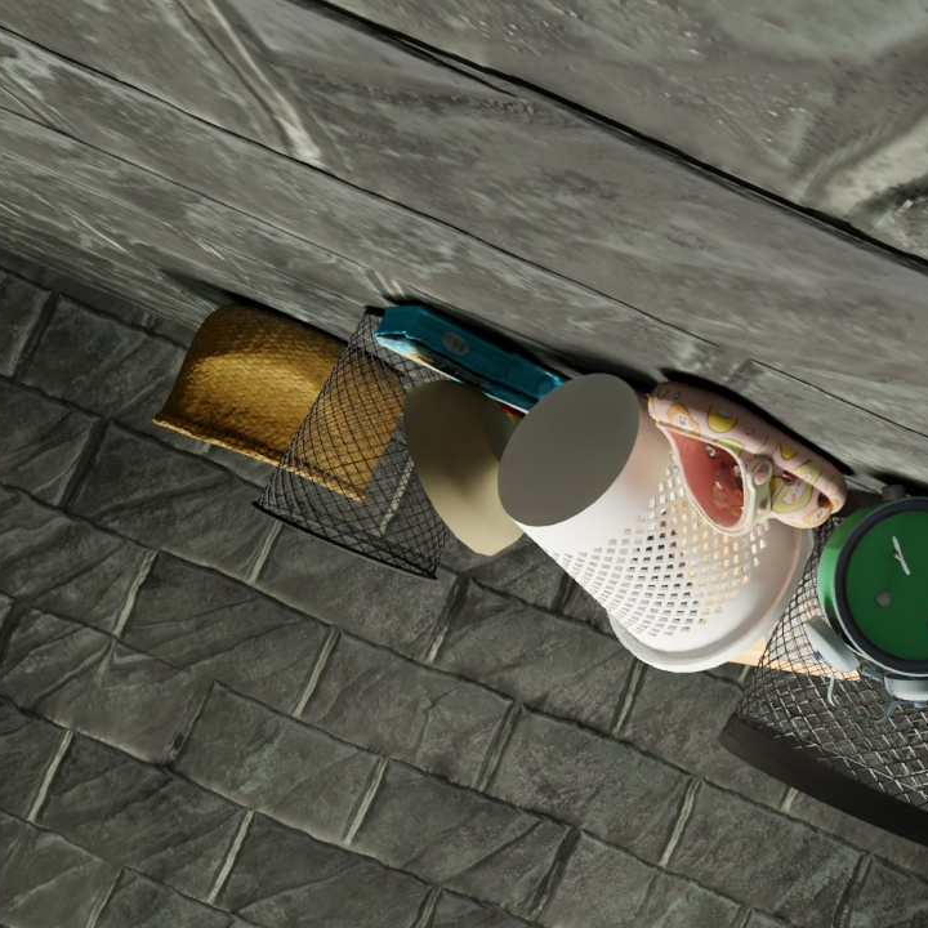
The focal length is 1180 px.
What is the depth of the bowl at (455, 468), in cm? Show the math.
Endpoints: (464, 384), (475, 553)
Actual size ≈ 13.8 cm
Size in pixels = √((475 - 464)² + (553 - 384)²) = 169 px
Distance from the camera = focal length × actual size / size in pixels = 1180 × 13.8 / 169 = 96.4 cm
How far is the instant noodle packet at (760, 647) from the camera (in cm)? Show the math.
Endpoints: (865, 492), (741, 666)
Actual size ≈ 20.0 cm
Size in pixels = √((865 - 741)² + (666 - 492)²) = 214 px
Distance from the camera = focal length × actual size / size in pixels = 1180 × 20.0 / 214 = 110.3 cm
